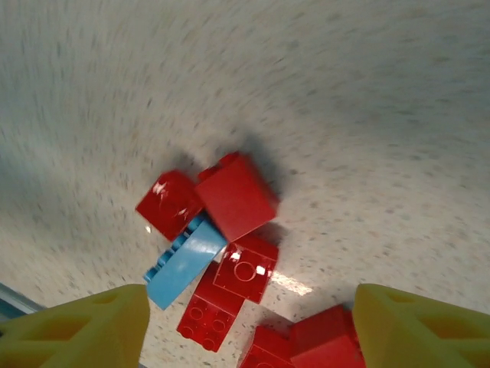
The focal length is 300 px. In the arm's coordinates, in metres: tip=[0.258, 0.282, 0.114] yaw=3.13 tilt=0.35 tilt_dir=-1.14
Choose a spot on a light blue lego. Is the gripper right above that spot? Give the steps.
Light blue lego: at (193, 251)
Going straight down, the gripper lands at: (274, 217)
Error right in the image ≈ -0.045 m
Error up in the image ≈ -0.014 m
Image right, in the arm's axes = (cos(yaw), sin(yaw)) = (cos(3.13), sin(3.13)) = (-1.000, 0.012)
Image up, in the arm's axes = (-sin(yaw), cos(yaw)) = (-0.012, -1.000)
Move = error right * image right + error up * image up = -0.045 * (-1.000, 0.012) + (-0.014) * (-0.012, -1.000) = (0.045, 0.013) m
Target = tip + move = (0.258, 0.282) + (0.045, 0.013) = (0.303, 0.295) m
Length of the move = sqrt(0.045^2 + 0.013^2) = 0.047 m
Lined up (within 0.02 m)? 0.047 >= 0.02, so no
